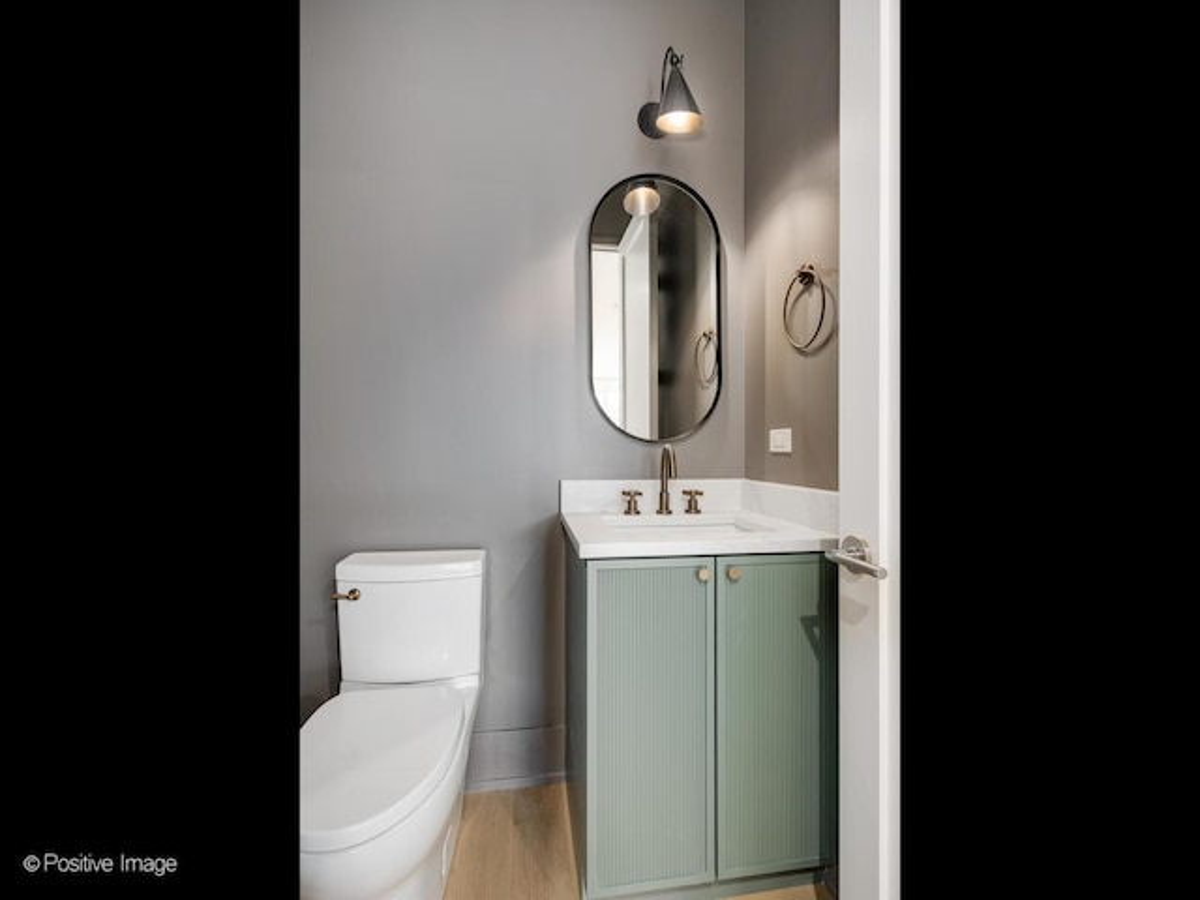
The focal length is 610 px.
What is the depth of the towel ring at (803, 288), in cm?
149.8
